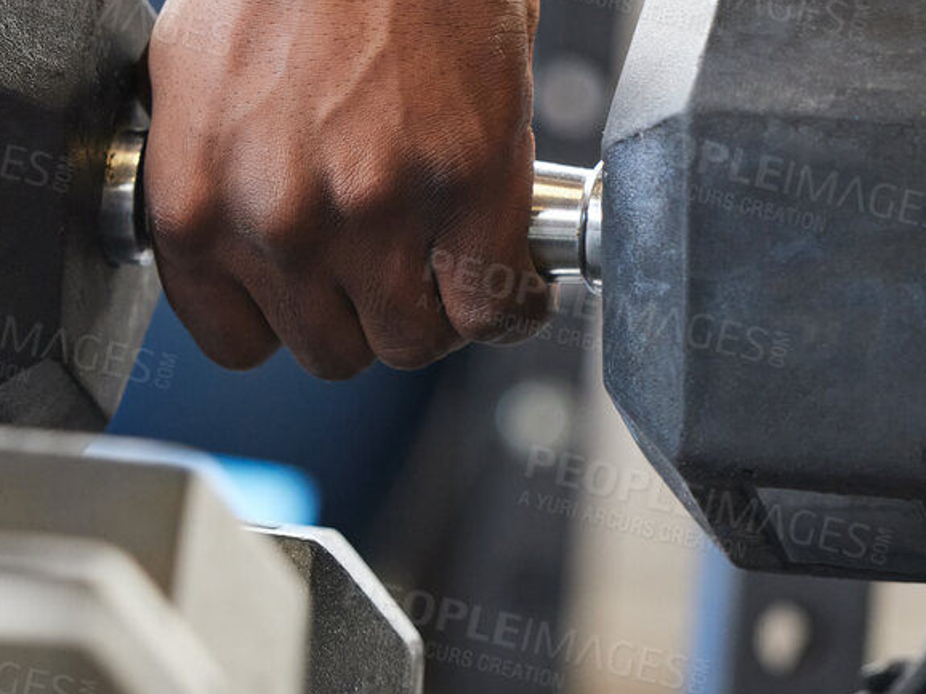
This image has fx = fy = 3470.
direct distance the chrome dumbbell handle located at 547,212–the hexagonal dumbbell head located at 880,229 (cm): 11.8
true distance the spot at pixel 31,236 to the spot at pixel 23,279 (cm): 1.2
sensor-to-chrome dumbbell handle located at 547,212 distance (cm): 87.4
viewer distance to the hexagonal dumbbell head located at 880,229 (cm): 78.4
distance from camera to the spot at pixel 752,189 (cm): 79.2
the spot at pixel 869,460 depth from viewpoint (cm): 80.7
the spot at pixel 23,279 distance to camera (cm): 87.9
camera-to-spot at pixel 31,236 distance (cm): 87.5
